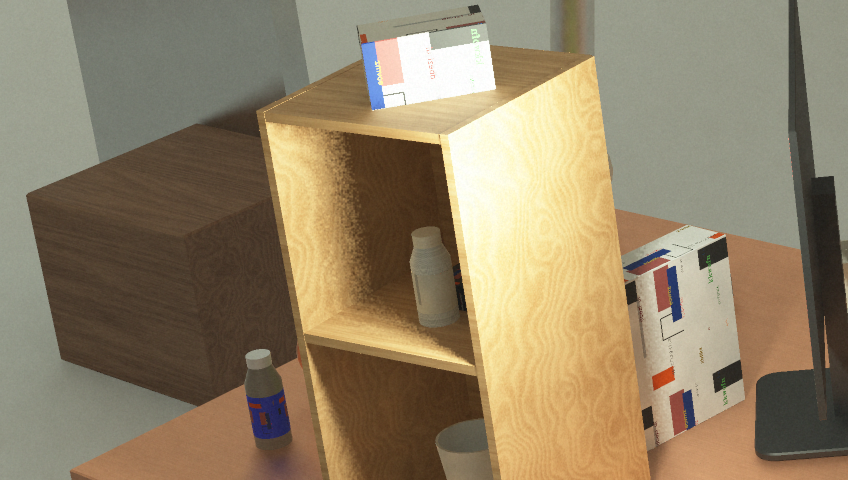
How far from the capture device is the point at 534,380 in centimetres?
281.8

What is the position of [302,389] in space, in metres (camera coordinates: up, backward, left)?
(-0.187, -3.426, 0.152)

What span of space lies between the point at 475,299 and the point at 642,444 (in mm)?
355

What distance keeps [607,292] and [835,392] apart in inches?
13.89

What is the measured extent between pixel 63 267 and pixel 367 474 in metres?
2.361

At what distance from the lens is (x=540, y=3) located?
724.2 cm

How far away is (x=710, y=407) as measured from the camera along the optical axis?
3.168m

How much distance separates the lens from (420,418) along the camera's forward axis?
307.7 centimetres

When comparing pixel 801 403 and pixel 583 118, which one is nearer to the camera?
pixel 583 118

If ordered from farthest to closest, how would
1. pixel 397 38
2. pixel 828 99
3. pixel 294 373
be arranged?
1. pixel 828 99
2. pixel 294 373
3. pixel 397 38

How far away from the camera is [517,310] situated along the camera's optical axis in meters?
2.782

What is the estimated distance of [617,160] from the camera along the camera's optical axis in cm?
601.7

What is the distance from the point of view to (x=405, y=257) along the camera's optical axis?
3.022 meters

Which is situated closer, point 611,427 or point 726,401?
point 611,427

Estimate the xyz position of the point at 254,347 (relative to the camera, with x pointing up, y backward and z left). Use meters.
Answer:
(-0.200, -5.090, 0.315)

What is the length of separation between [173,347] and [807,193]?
235.2 cm

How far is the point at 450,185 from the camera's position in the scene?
8.813 feet
